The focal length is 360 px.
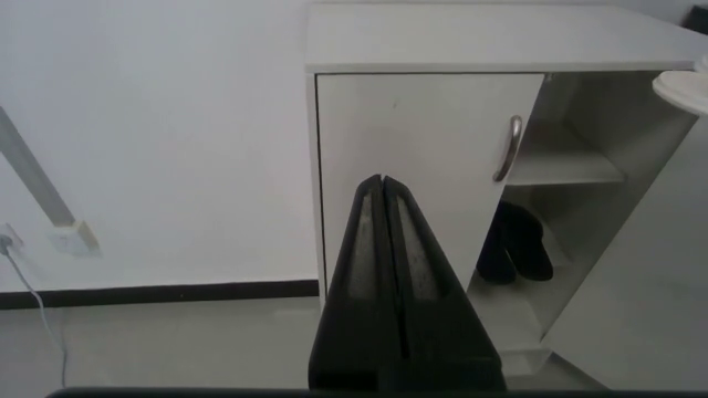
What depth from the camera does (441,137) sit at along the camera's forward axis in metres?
0.408

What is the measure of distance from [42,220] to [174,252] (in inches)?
10.85

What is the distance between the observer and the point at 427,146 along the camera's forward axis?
41.3 centimetres

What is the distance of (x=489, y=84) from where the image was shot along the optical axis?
0.375m

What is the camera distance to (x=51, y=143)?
0.680m

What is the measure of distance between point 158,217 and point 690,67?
922mm

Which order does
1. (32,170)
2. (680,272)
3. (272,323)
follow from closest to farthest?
1. (680,272)
2. (32,170)
3. (272,323)

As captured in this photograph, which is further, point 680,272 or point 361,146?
point 680,272

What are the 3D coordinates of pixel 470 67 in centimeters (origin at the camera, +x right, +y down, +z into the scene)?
(11.8, -13.5, 35.8)

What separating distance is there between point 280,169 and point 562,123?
578 millimetres

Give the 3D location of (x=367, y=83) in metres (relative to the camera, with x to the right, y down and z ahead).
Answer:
(0.015, -0.118, 0.355)

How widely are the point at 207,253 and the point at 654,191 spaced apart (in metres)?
0.891

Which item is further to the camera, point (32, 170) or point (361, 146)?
point (32, 170)

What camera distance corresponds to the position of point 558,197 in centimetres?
74.7

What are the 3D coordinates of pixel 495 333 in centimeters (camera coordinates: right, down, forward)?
(32.7, 29.5, 82.5)

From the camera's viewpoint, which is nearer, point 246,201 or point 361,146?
point 361,146

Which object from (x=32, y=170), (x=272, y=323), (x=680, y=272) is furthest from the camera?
(x=272, y=323)

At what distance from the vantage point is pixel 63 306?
98.1 centimetres

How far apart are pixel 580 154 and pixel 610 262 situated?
18.9 centimetres

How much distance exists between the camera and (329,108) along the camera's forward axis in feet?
1.197

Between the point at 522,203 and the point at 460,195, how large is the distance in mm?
452

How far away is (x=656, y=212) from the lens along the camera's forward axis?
0.525 metres

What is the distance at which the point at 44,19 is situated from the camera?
553 mm
